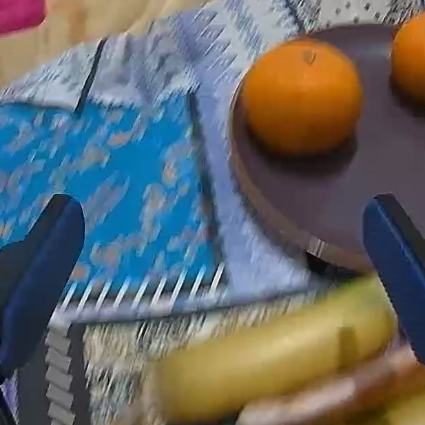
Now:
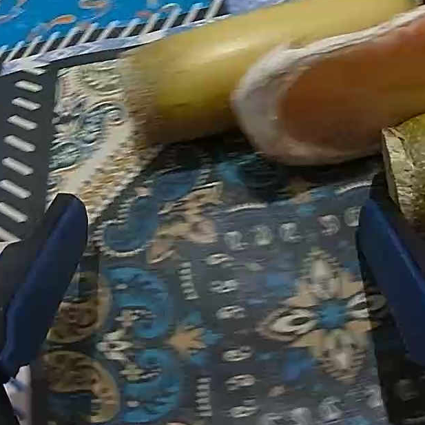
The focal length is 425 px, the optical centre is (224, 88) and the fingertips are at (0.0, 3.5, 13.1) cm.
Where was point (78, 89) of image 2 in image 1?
[103, 353]
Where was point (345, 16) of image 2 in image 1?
[337, 350]
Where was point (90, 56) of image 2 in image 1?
[109, 322]
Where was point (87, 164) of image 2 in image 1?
[120, 424]
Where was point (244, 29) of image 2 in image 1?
[247, 353]
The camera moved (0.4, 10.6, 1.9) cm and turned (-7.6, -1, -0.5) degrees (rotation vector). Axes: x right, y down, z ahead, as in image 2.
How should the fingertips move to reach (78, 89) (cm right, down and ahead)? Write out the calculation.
In image 1: (103, 353)
Lens distortion: too large to triangulate
Depth ~ 16.9 cm
Right of the camera ~ -6.1 cm
Down from the camera ~ 0.1 cm
Offset = (right, down, depth) - fingertips = (-6.1, 0.1, 16.9) - (0.0, 3.5, 13.1) = (-6.1, -3.4, 3.8) cm
Between the fingers? no
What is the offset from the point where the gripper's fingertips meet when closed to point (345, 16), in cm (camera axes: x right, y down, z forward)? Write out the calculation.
In image 1: (337, 350)
Lens distortion: too large to triangulate
Depth ~ 13.7 cm
Right of the camera = (x - centre x) * depth / focal length = (345 - 224) * 13.7 / 425 = 3.9 cm
Down from the camera = (y - centre y) * depth / focal length = (16 - 88) * 13.7 / 425 = -2.3 cm
Offset = (right, down, depth) - fingertips = (3.9, -2.3, 13.7) - (0.0, 3.5, 13.1) = (3.9, -5.8, 0.6) cm
Between the fingers? no
